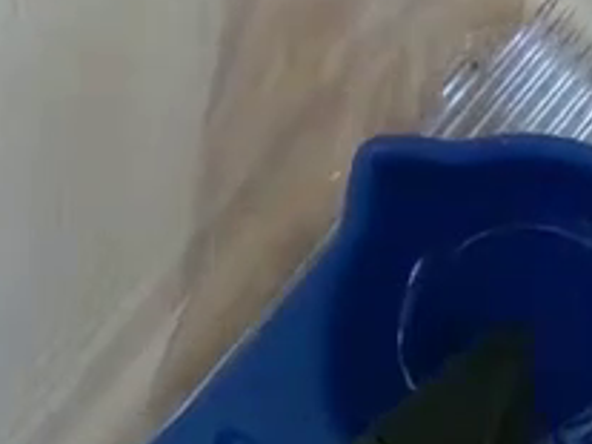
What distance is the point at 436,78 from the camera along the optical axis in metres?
0.136

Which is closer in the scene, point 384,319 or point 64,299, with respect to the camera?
point 384,319

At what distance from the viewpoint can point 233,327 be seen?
14.4 centimetres

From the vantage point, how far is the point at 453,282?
0.390ft

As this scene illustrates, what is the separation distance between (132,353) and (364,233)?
0.045 m

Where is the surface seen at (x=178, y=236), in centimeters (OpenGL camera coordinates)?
(-1.6, -0.2, -14.6)

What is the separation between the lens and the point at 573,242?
0.376ft

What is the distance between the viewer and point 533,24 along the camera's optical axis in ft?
0.433

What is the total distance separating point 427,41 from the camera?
136 millimetres

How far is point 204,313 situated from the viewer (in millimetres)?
145

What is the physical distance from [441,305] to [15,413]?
2.73 inches

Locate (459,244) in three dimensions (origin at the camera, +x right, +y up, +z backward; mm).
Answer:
(21, -3, -119)

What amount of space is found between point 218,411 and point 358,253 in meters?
0.027

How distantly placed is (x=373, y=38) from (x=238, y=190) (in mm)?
30

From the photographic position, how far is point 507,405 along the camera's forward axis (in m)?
0.083

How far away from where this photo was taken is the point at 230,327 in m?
0.144

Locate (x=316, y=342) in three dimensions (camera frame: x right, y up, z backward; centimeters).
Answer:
(0.3, -1.5, -12.3)

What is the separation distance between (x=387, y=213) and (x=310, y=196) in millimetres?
22

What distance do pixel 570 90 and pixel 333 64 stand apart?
0.035 metres
